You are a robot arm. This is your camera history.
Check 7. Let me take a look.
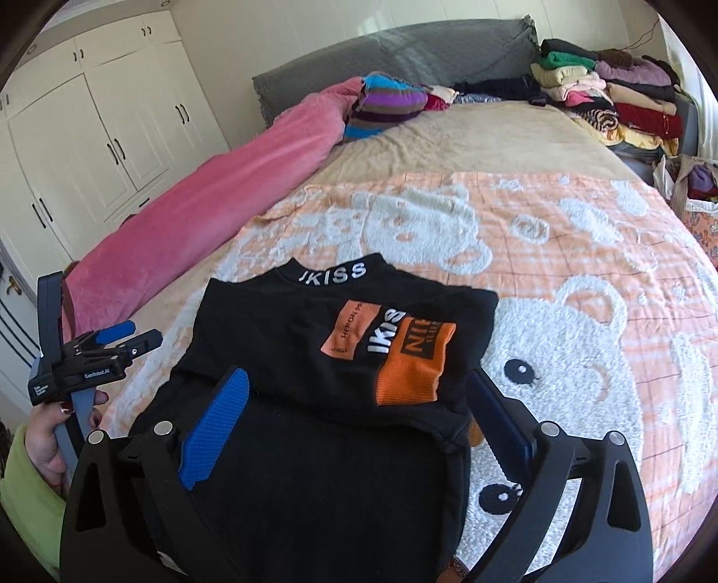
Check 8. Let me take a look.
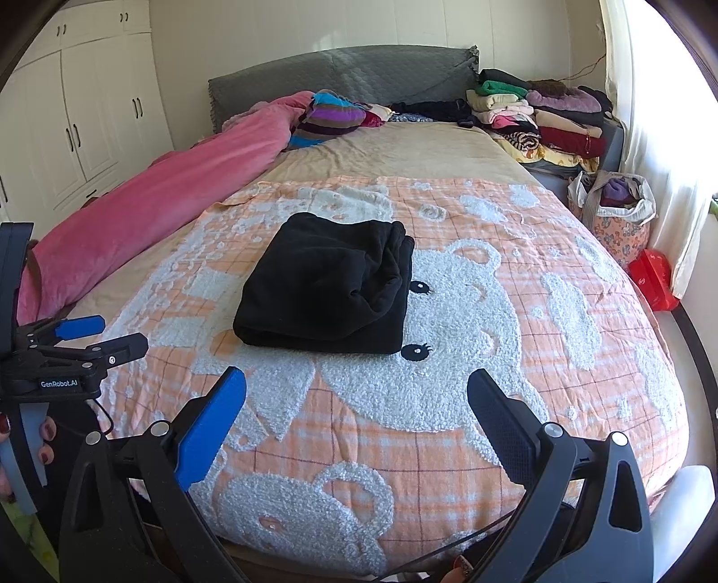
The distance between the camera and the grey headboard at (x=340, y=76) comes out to 1547 millimetres.
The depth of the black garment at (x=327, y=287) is 285 millimetres.
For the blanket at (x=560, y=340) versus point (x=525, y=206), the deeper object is point (x=525, y=206).
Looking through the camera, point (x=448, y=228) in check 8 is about 490 millimetres away.
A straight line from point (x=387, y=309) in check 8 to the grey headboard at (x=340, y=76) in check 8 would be 2059 millimetres long.
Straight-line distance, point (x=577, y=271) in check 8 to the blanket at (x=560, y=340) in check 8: 185 millimetres.
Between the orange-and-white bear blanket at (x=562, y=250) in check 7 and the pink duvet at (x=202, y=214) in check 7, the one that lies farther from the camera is the pink duvet.
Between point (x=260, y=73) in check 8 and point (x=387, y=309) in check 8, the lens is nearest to point (x=387, y=309) in check 8.
